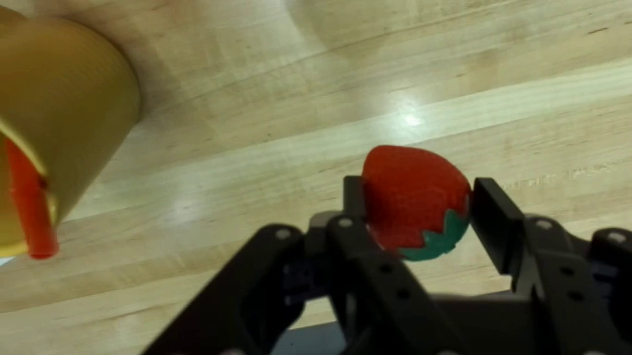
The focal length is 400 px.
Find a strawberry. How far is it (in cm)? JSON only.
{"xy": [409, 191], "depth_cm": 14.7}
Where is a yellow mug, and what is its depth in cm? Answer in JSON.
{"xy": [71, 82], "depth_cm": 18.7}
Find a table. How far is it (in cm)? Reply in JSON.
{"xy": [326, 89], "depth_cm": 25.4}
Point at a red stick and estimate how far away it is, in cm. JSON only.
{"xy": [31, 208], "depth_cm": 15.1}
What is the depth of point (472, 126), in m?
0.271
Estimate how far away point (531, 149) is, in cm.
28.2
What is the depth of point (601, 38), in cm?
24.1
